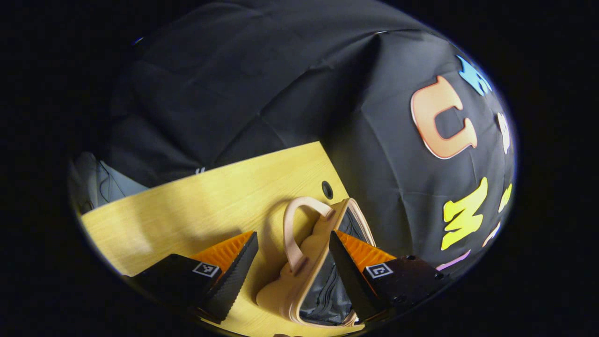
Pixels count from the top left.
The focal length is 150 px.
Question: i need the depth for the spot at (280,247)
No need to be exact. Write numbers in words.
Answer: sixteen centimetres

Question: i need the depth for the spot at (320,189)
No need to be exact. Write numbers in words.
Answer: thirty-two centimetres

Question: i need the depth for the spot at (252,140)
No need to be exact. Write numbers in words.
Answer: fifty-five centimetres

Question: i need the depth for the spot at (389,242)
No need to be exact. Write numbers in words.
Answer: forty-five centimetres

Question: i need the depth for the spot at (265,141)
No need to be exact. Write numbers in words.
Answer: fifty-five centimetres

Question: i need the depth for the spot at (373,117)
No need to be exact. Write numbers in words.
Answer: thirty-seven centimetres

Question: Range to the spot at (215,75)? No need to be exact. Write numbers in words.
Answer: twenty-eight centimetres

